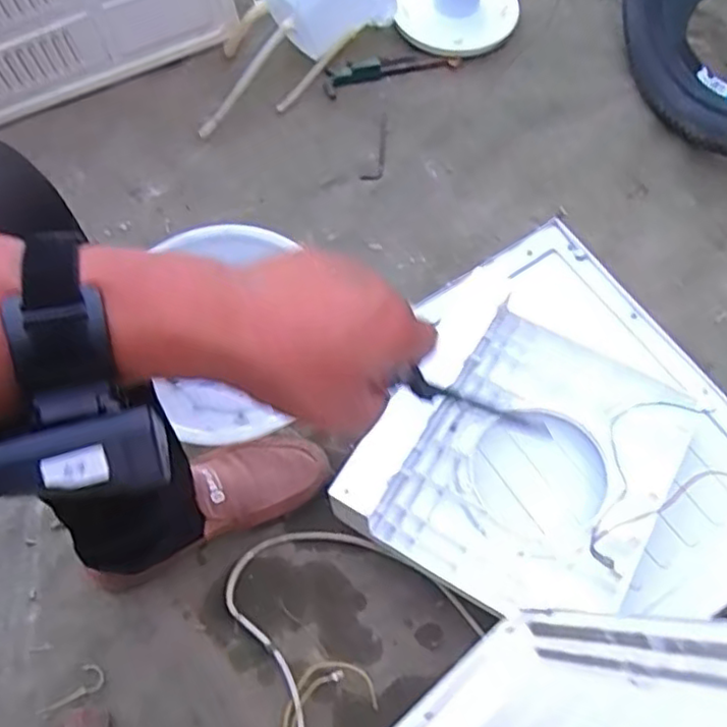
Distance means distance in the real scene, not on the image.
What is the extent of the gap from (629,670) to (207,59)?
916mm

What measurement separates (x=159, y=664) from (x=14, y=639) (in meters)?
0.149

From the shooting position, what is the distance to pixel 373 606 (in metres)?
0.686

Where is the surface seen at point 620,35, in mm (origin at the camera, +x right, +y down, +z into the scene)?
(357, -455, 945)

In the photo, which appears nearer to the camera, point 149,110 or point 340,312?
point 340,312

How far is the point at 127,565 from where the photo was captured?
62.5 centimetres

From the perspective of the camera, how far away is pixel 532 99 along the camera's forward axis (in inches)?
35.74

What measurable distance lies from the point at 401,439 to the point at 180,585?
11.07 inches

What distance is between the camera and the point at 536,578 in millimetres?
648

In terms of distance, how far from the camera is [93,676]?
662mm

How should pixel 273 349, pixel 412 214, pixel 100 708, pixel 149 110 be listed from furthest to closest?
pixel 149 110 > pixel 412 214 > pixel 100 708 > pixel 273 349

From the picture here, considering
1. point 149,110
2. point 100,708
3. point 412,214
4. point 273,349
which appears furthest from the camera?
point 149,110

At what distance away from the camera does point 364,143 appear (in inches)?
35.23

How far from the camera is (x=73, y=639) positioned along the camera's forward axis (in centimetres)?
67.5

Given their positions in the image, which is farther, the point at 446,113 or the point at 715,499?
the point at 446,113

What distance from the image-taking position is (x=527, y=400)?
0.726 m

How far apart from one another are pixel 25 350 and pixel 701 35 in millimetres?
1004

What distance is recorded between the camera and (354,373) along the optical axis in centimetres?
33.3

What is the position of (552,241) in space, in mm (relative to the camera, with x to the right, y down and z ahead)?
(223, -144, 806)

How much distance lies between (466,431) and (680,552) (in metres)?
0.240

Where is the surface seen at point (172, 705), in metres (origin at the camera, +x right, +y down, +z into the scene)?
(-0.183, 0.327, 0.653)

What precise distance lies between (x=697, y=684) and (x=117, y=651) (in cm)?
52.0

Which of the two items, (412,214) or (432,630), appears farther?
(412,214)
